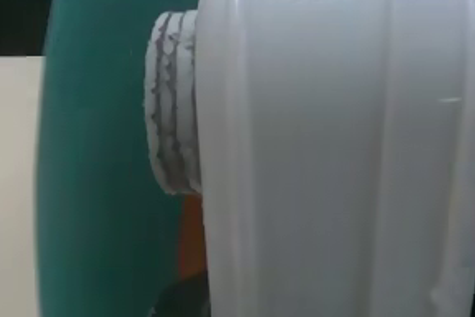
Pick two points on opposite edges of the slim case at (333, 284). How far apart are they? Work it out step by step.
True span ≈ 2.6 cm
Edge pixels: (210, 284), (474, 284)
Span in the image = 474 - 210 = 264 px
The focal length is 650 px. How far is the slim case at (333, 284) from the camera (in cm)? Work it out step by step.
Depth = focal length * true span / span in the image = 650 * 2.6 / 264 = 6.4 cm
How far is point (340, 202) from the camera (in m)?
0.062
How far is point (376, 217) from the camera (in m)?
0.062
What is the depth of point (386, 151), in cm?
6.1
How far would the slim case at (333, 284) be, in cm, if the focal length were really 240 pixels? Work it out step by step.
Depth = focal length * true span / span in the image = 240 * 2.6 / 264 = 2.4 cm
